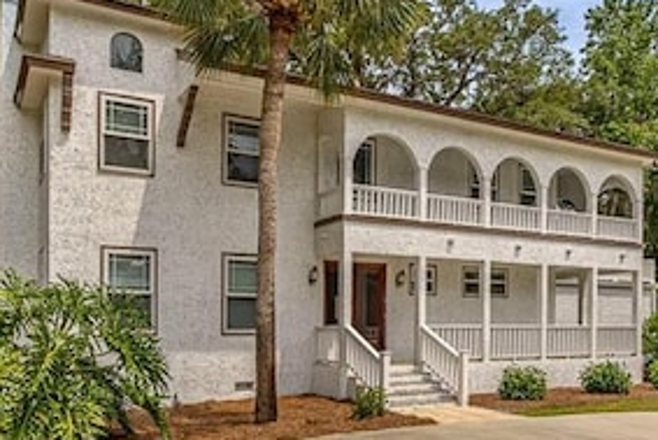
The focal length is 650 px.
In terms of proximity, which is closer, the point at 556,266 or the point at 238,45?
the point at 238,45

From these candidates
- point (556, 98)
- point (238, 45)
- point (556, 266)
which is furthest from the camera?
point (556, 98)

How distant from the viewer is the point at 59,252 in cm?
1208

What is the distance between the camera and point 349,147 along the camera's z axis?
14.0 m

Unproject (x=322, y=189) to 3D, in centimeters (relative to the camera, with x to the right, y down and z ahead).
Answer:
(-15, -58, 1472)

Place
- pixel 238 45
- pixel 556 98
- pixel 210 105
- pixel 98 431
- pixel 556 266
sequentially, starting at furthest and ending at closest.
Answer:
pixel 556 98 > pixel 556 266 > pixel 210 105 > pixel 238 45 > pixel 98 431

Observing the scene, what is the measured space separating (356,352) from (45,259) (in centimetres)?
637

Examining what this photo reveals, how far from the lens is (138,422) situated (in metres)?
10.6

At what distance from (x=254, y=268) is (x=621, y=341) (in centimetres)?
1041

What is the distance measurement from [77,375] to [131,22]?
25.2 ft

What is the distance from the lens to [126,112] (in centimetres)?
1303

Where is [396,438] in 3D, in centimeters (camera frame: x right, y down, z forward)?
(101, 329, 928)

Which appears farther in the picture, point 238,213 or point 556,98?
point 556,98

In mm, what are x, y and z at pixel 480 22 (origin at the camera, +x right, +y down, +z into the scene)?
(6037, -7649, 27228)

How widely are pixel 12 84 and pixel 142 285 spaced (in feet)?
16.2

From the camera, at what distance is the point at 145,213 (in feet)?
42.5

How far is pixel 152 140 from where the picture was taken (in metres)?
13.2

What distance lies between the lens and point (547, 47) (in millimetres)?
28077

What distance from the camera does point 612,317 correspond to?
2113 centimetres

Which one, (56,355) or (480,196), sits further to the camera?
(480,196)

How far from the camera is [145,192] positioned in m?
13.0

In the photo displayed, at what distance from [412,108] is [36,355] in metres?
9.61

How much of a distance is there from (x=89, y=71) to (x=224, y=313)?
527 cm
